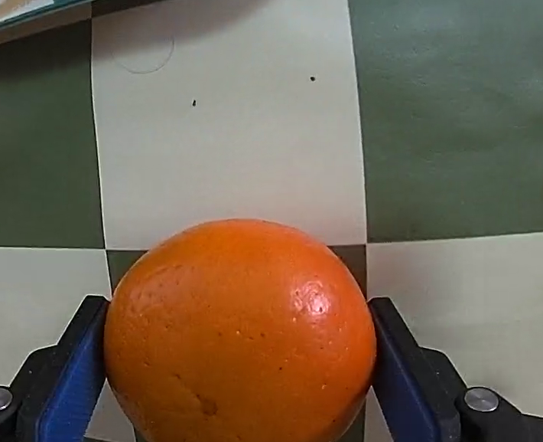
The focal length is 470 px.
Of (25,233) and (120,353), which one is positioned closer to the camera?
(120,353)

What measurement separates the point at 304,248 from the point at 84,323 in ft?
0.172

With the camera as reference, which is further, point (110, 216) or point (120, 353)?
point (110, 216)

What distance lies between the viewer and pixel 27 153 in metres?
0.144

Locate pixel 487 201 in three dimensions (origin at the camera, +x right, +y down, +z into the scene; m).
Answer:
(0.058, -0.004, 0.117)

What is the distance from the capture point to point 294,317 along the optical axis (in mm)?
89

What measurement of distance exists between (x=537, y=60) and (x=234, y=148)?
0.291ft

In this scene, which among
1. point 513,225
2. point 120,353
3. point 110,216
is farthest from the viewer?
point 110,216

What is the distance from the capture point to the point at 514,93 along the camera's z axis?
111mm

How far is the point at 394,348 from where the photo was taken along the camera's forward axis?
9.6 centimetres

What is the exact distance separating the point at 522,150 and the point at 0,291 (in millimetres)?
180

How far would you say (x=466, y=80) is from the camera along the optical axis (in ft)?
0.373

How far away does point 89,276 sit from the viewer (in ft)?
0.477

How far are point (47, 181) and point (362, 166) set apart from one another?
0.100 meters

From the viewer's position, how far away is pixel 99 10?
13.1 centimetres

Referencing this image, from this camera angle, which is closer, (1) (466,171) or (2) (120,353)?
(2) (120,353)

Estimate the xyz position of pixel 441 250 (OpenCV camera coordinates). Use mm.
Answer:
(46, 9, 122)

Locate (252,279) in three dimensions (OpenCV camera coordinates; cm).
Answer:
(-0.4, 1.1, 9.0)

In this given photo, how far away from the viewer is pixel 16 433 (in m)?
0.068

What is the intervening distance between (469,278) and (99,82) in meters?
0.123

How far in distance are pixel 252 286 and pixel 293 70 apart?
6.3 centimetres

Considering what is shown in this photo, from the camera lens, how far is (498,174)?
4.55 inches

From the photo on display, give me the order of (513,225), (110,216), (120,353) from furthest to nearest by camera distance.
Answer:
(110,216), (513,225), (120,353)
